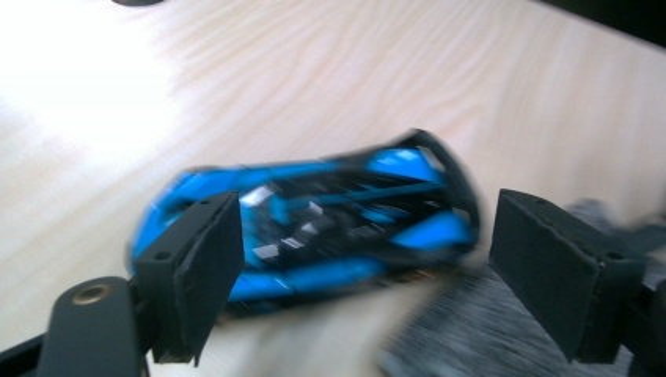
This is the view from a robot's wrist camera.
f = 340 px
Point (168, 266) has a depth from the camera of 6.3 cm.
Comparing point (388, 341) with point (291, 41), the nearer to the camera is point (388, 341).
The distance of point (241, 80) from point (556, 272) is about 21.0 cm.
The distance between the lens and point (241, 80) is 22.7 cm.
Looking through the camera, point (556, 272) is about 7.2 cm away.
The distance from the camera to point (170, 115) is 20.4 cm.
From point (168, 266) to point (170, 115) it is 16.7 cm.
